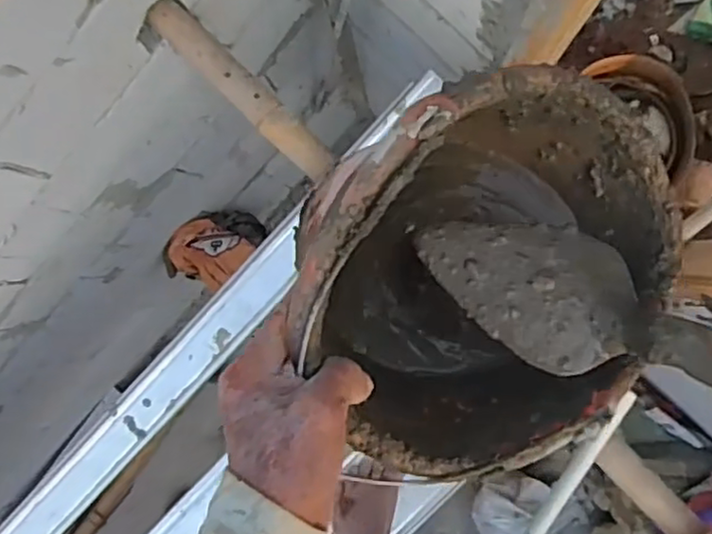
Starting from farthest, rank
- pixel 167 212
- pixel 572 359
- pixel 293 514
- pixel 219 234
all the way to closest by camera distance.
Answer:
pixel 219 234, pixel 167 212, pixel 572 359, pixel 293 514

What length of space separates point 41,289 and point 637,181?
1.31m

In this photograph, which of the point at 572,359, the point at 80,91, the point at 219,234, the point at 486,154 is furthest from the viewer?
the point at 219,234

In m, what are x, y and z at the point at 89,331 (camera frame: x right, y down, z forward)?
(-0.739, 0.180, 1.857)

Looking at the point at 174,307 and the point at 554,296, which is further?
the point at 174,307

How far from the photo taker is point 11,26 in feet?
2.67

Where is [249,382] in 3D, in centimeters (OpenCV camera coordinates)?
(-5.4, 5.8, 34.0)

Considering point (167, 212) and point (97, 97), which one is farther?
point (167, 212)

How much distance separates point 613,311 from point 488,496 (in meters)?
2.39

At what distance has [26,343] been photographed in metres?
1.58

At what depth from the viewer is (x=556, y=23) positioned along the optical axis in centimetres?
73.2

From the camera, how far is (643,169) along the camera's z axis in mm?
429

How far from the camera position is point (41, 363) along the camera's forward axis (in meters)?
1.75

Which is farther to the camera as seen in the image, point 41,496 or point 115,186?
point 115,186

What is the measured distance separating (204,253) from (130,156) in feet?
2.33

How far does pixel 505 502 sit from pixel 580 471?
161.2cm

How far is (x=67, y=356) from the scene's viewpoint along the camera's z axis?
6.125 ft

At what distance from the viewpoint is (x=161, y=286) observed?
203.4cm

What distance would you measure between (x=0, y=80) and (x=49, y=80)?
0.253 ft

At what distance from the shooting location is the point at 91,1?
2.940 ft

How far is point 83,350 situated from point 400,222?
165.9cm

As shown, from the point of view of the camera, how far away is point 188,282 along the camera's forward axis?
7.017 ft

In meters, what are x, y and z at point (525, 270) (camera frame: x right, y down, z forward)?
(0.096, 0.002, 0.390)
